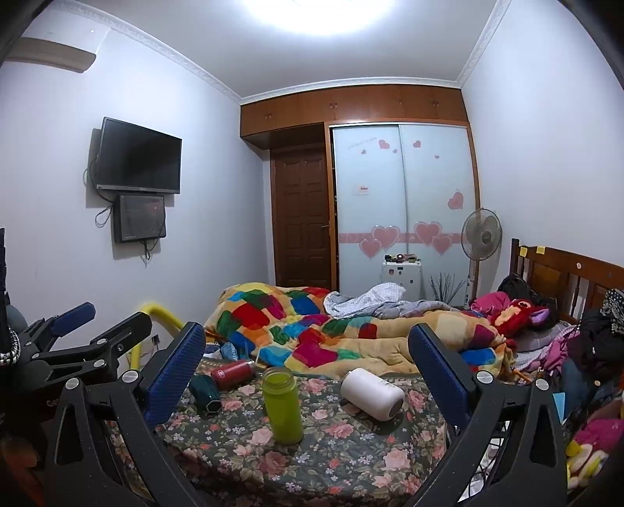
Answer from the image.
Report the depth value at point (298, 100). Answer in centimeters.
222.0 centimeters
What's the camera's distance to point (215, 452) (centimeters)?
34.0 centimeters
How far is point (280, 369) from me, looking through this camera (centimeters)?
39.6 centimeters
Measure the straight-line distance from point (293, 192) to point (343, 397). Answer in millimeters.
2782 millimeters
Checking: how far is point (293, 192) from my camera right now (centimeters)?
301.9 centimeters
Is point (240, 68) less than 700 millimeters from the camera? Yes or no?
No
